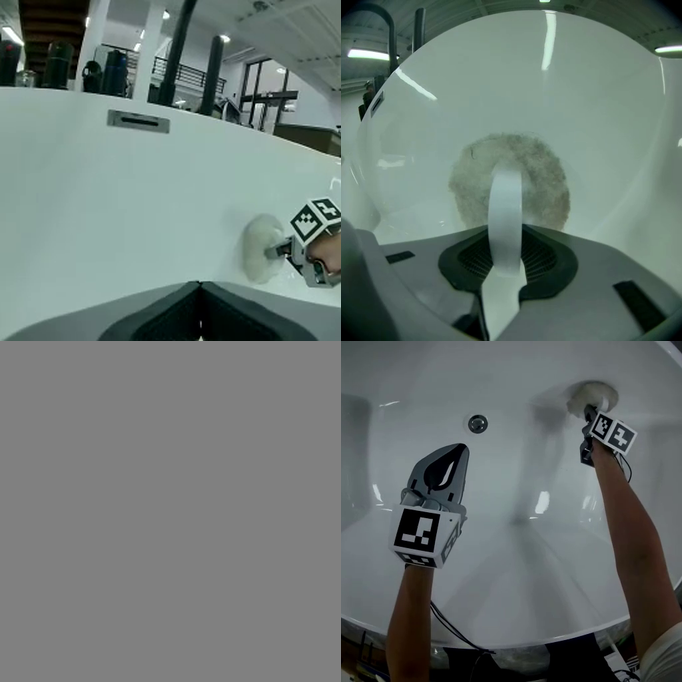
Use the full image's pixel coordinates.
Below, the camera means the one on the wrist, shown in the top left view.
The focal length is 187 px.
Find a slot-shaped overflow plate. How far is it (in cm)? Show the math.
Position in the image: (139, 122)
Opposite edges: (107, 117), (170, 126)
Size in the image = √((170 - 107)² + (126 - 117)²) = 64 px
True size ≈ 11.1 cm
Distance = focal length × true size / size in the image = 187 × 11.1 / 64 = 32.4 cm
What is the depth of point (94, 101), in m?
0.268
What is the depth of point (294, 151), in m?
0.510
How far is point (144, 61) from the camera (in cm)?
230.2
